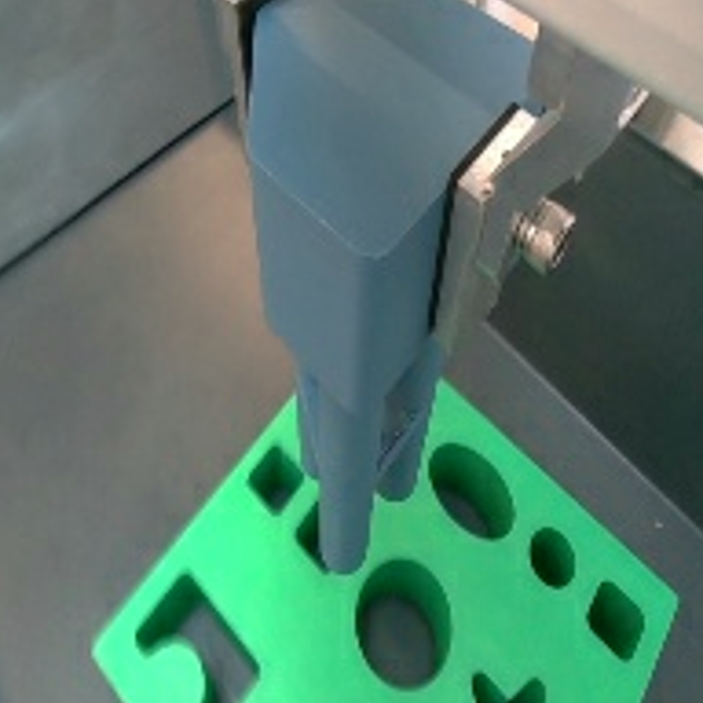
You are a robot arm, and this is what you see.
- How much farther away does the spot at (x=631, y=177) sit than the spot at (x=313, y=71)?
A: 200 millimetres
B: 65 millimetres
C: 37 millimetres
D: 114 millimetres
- A
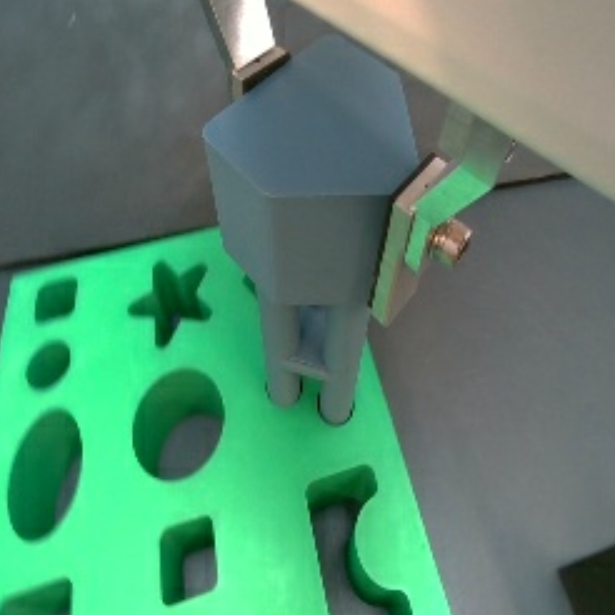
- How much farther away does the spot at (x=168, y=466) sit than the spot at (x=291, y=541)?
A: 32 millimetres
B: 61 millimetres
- B
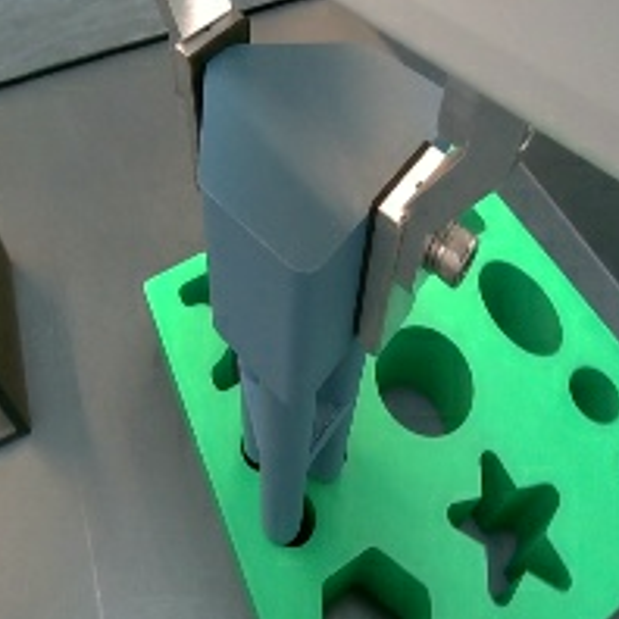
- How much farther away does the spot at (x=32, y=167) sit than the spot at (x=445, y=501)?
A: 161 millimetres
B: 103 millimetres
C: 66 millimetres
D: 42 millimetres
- A
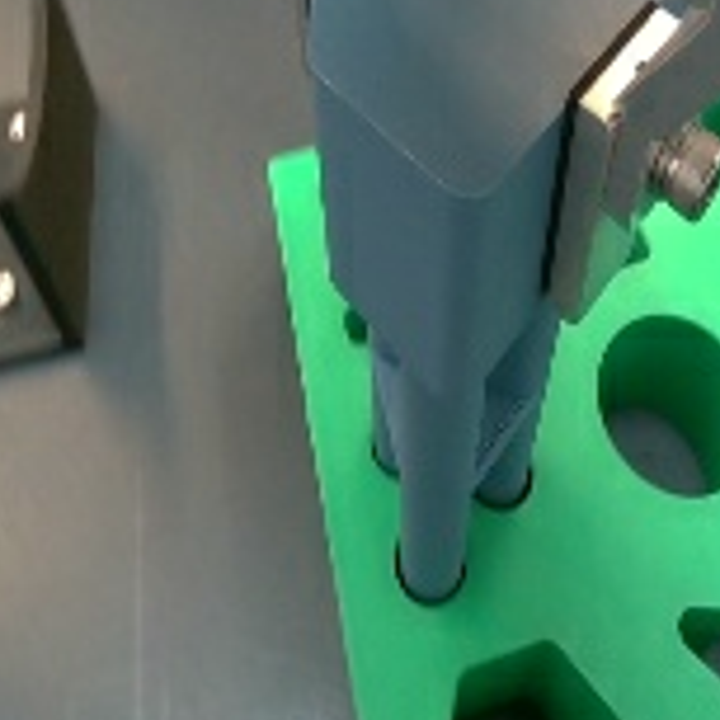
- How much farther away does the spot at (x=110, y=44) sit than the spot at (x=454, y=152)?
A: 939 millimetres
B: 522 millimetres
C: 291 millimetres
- C
